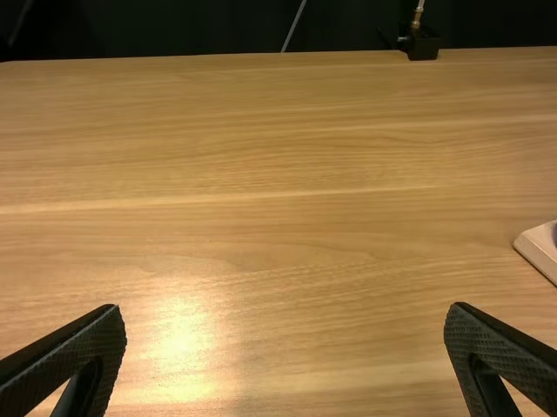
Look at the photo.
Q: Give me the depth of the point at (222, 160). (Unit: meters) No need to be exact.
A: 0.35 m.
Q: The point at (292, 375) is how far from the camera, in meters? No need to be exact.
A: 0.20 m.
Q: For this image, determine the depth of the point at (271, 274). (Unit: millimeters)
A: 249 mm.
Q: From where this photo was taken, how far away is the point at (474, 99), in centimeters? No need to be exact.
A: 45 cm.
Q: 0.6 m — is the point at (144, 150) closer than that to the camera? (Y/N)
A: Y.
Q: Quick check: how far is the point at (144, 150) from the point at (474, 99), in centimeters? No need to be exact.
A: 42 cm.
